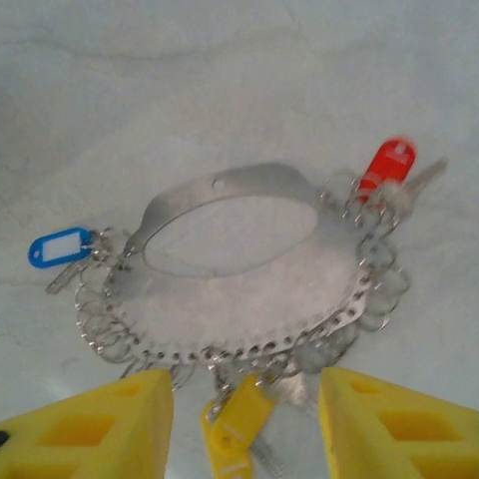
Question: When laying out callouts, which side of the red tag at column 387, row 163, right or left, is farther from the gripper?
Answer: right

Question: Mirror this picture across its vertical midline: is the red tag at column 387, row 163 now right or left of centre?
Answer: left

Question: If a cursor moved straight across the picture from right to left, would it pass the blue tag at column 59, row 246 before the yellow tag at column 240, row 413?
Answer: no

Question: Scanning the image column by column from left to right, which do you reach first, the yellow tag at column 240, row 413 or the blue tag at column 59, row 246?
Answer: the blue tag

